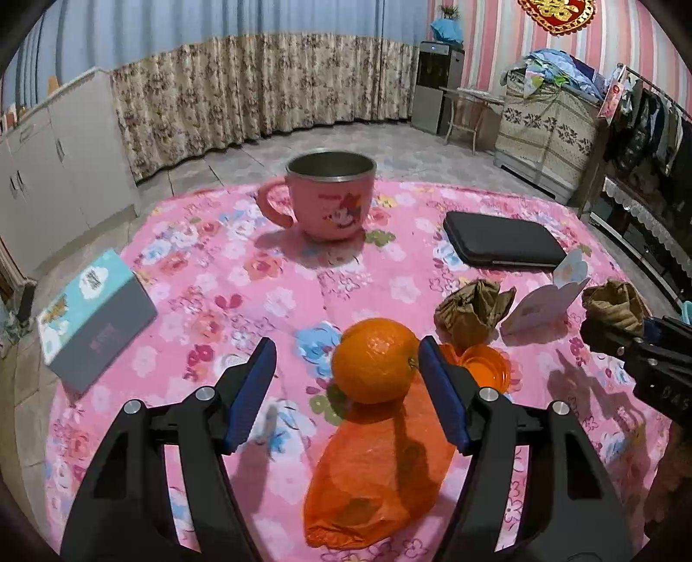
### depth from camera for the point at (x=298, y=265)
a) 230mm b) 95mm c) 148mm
a

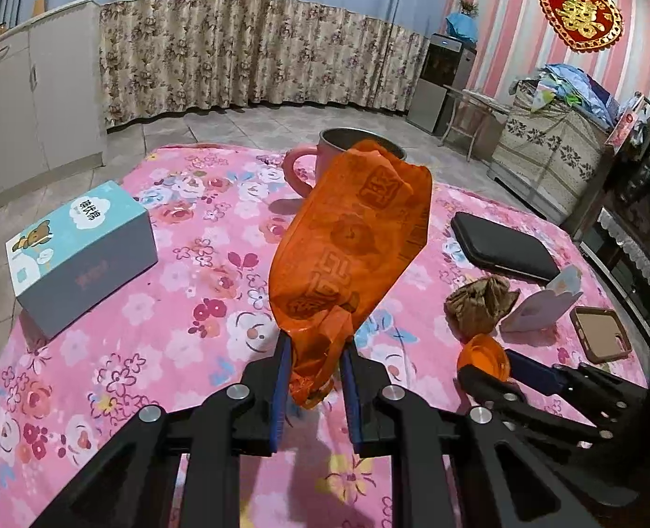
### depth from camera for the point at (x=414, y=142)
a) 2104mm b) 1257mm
a

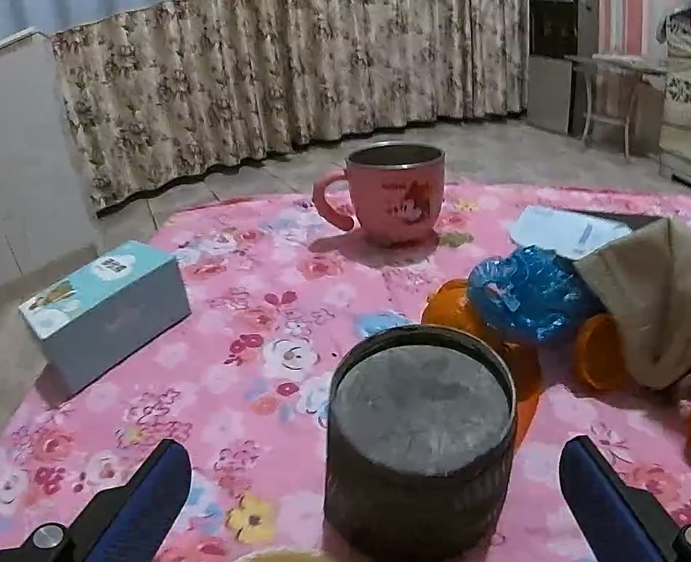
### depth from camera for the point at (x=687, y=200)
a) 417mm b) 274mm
a

